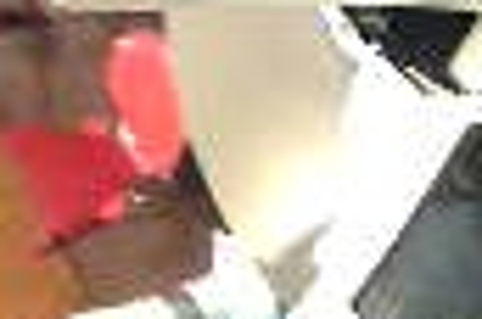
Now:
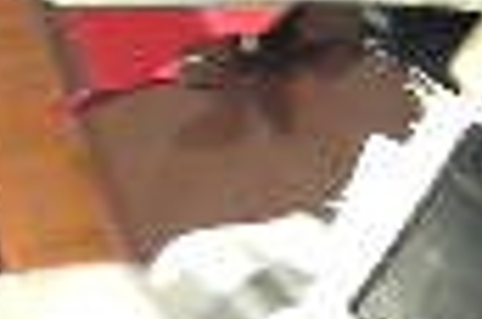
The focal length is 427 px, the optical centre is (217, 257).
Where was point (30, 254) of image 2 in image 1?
out of view
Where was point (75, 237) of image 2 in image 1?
out of view
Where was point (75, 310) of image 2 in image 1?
out of view
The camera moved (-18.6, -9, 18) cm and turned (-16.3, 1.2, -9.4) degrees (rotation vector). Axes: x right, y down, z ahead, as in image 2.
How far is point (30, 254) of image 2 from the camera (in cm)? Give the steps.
In image 1: out of view, so can't triangulate
Estimated depth ~ 281.8 cm
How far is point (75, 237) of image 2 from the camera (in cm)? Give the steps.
In image 1: out of view, so can't triangulate
Estimated depth ~ 299.6 cm
